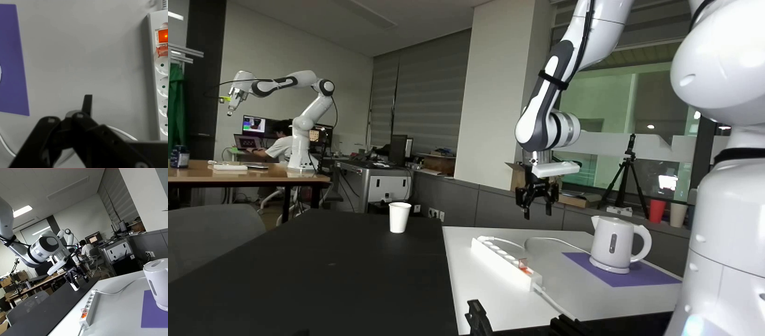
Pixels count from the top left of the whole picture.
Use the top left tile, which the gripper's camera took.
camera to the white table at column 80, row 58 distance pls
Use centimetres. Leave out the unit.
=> 36.0
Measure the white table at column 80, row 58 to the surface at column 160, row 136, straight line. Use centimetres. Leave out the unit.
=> 23.6
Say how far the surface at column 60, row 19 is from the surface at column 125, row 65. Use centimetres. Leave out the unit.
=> 15.9
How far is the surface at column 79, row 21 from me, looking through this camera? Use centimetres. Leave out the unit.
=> 33.3
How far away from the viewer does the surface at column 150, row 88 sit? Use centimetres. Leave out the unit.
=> 34.0
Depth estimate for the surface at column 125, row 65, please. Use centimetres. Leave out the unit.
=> 33.8
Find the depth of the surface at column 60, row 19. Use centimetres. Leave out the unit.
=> 34.2
